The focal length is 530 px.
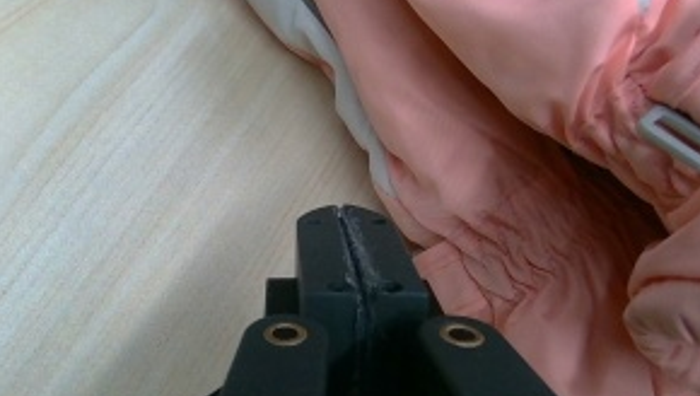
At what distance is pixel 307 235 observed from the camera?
0.096 m

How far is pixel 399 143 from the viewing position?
0.138 m

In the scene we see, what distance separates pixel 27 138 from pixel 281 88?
0.073 meters

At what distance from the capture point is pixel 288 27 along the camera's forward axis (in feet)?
0.528

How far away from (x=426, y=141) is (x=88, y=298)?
94 millimetres

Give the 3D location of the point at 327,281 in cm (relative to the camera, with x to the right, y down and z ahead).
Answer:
(-0.4, 1.3, 8.1)

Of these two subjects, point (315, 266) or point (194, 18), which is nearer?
point (315, 266)

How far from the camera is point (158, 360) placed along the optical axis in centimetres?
11.9

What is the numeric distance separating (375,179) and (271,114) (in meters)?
0.037

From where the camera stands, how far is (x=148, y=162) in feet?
0.455

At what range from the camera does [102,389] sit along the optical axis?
113 millimetres

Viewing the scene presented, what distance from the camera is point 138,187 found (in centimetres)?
13.5

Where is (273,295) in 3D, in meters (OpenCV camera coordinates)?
(-0.013, 0.017, 0.091)

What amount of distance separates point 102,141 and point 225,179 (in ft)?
0.115

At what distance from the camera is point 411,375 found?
0.248 ft

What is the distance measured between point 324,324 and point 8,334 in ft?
0.272

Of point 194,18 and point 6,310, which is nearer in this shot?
point 6,310

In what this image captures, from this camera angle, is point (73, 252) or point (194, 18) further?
point (194, 18)

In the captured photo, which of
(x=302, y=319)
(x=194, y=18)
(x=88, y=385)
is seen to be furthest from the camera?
(x=194, y=18)

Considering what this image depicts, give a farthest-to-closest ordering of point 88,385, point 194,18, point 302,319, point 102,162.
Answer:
point 194,18
point 102,162
point 88,385
point 302,319

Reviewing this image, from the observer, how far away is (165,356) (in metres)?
0.120

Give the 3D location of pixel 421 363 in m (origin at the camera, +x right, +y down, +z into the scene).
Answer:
(0.009, 0.022, 0.071)

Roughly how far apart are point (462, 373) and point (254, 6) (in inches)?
5.48
